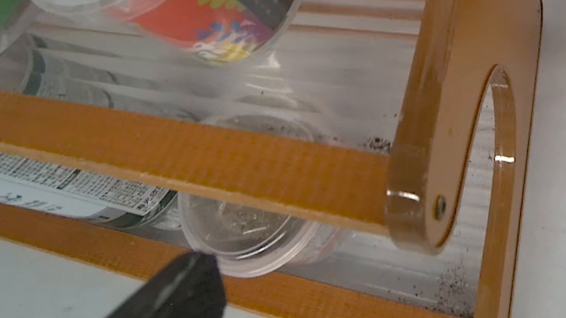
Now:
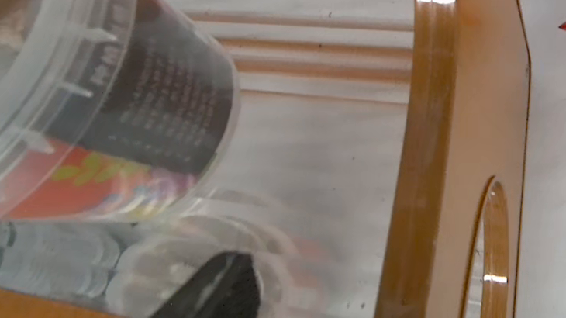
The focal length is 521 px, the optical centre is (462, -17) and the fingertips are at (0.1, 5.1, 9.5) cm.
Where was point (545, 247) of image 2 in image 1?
[550, 160]
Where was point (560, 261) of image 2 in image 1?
[562, 172]
